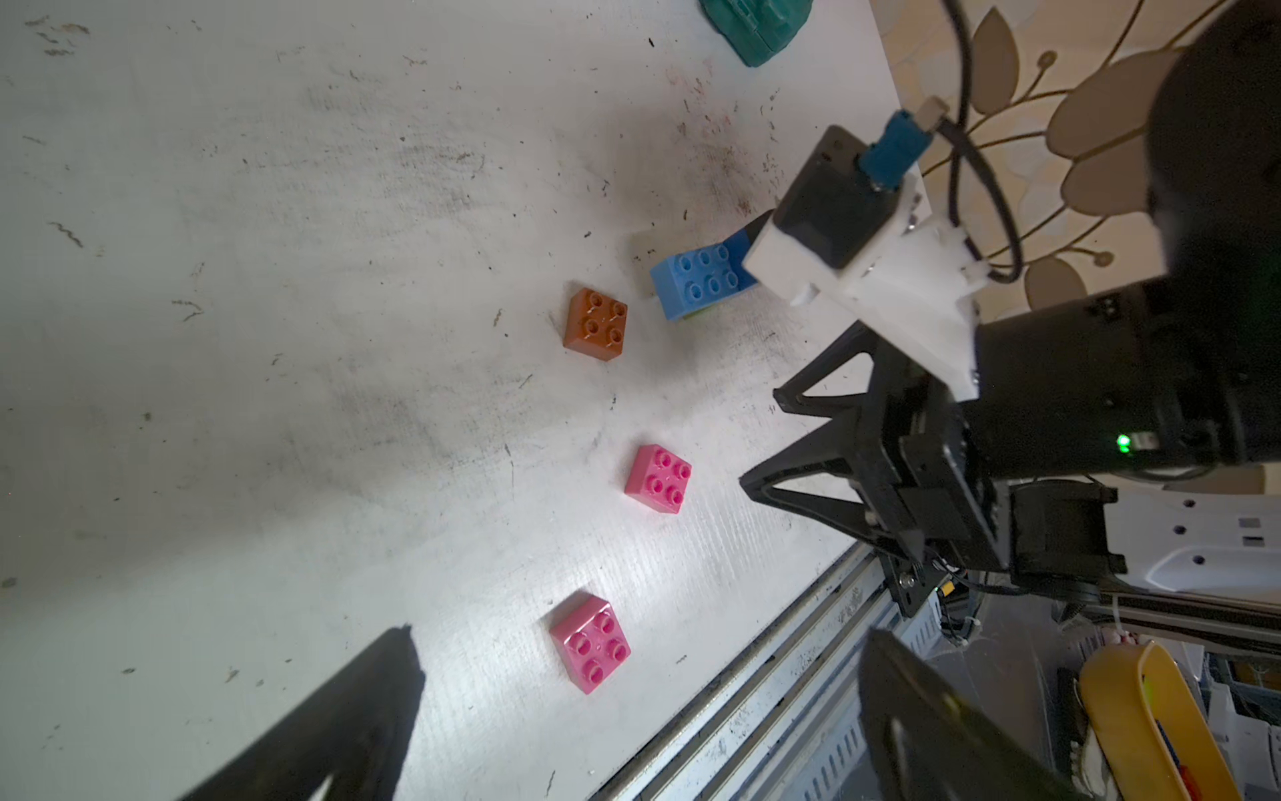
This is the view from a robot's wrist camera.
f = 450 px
lens-to-blue brick at x=700, y=278 distance: 26 cm.
the orange brick at x=596, y=324 est. width: 4 cm.
